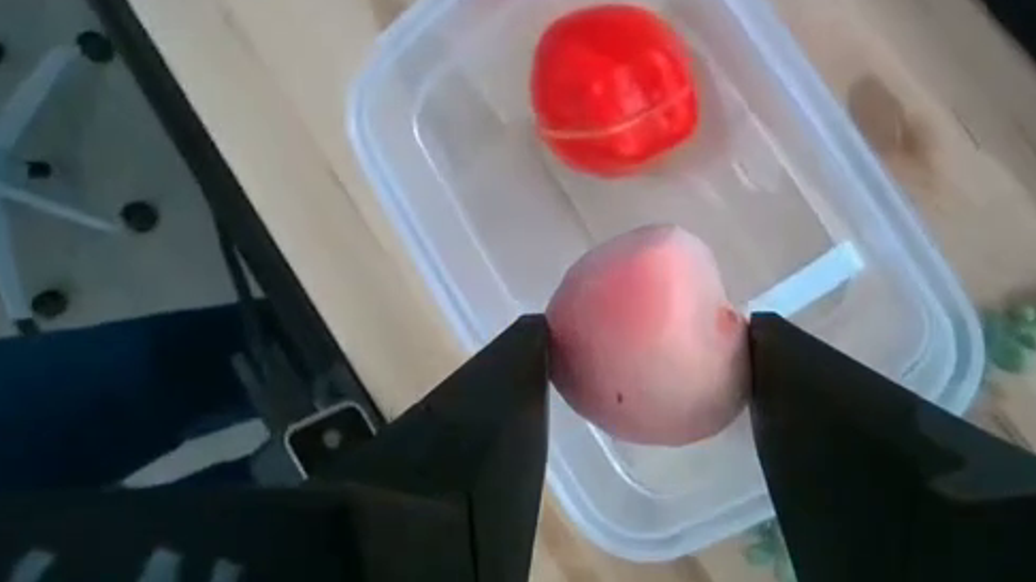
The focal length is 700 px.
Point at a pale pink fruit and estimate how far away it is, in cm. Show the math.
Location: (646, 348)
Edge pixels: (641, 229), (654, 446)
Size in the image = √((654 − 641)² + (446 − 229)²) = 217 px
True size ≈ 3.2 cm
Depth = focal length × true size ÷ size in the image = 700 × 3.2 ÷ 217 = 10.3 cm
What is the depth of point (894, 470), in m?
0.06
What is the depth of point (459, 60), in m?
0.29
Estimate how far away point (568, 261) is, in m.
0.28
